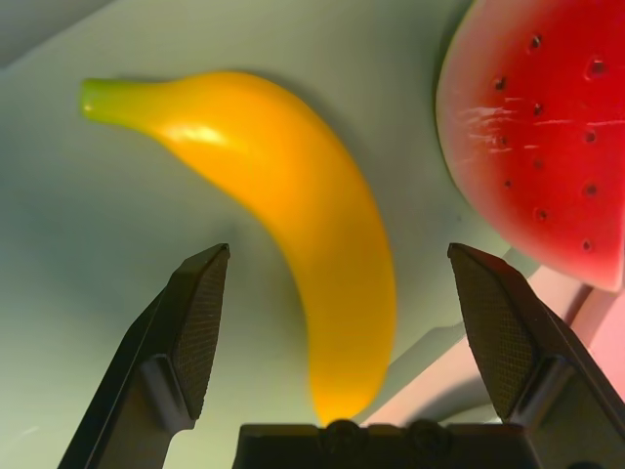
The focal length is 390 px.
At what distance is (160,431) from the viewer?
0.284 ft

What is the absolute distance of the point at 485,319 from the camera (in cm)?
10.2

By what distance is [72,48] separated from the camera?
4.20 inches

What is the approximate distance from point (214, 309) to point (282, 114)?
6.6cm

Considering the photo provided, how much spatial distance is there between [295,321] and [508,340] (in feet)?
0.298

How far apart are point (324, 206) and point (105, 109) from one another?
0.248ft

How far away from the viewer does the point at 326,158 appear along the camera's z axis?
0.135 m

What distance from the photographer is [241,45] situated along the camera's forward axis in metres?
0.123

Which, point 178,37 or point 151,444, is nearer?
point 151,444

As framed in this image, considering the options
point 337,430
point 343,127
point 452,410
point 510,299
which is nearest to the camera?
point 337,430

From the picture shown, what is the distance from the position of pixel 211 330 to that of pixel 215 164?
5.2cm

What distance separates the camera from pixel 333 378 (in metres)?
0.169

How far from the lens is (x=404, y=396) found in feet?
0.675

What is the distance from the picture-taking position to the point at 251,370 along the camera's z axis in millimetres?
162

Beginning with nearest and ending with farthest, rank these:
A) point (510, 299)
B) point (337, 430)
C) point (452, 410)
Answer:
1. point (337, 430)
2. point (510, 299)
3. point (452, 410)

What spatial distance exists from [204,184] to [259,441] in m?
0.092

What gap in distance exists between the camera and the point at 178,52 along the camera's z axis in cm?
11.7

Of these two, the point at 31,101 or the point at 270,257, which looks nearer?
the point at 31,101

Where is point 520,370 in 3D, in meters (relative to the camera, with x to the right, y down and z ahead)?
(0.047, 0.030, 0.083)

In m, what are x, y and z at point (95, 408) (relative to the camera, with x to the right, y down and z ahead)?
(-0.039, 0.032, 0.070)

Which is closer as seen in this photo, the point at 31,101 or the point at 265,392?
the point at 31,101

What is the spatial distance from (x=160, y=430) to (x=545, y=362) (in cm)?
8.4

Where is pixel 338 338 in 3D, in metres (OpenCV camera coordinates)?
(0.013, 0.044, 0.162)
